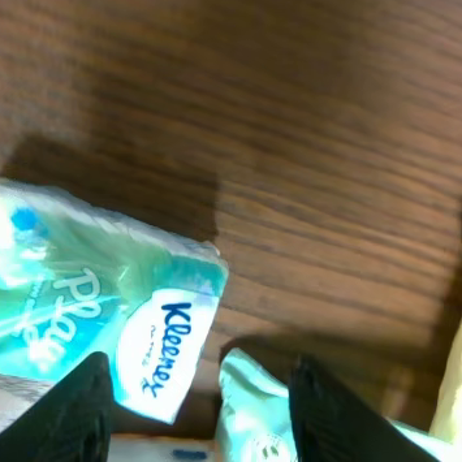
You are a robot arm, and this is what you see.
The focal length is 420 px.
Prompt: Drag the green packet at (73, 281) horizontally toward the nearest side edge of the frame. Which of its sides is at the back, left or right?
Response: Right

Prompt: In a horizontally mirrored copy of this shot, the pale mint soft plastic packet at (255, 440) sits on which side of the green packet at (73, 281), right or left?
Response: Left

